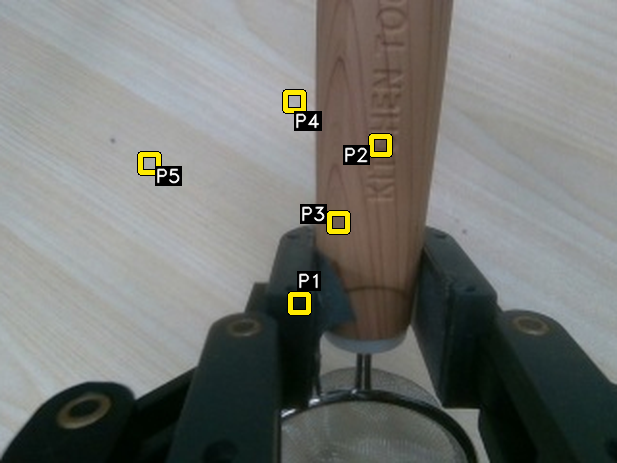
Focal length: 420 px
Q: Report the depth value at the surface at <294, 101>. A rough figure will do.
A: 7 inches.
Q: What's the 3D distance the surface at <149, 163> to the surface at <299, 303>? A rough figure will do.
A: 6 inches.
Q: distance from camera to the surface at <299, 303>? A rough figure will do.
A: 3 inches.
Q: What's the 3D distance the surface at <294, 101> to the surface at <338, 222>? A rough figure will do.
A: 5 inches.
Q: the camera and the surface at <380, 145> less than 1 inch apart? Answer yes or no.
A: No.
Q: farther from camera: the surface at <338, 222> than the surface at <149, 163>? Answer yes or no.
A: No.
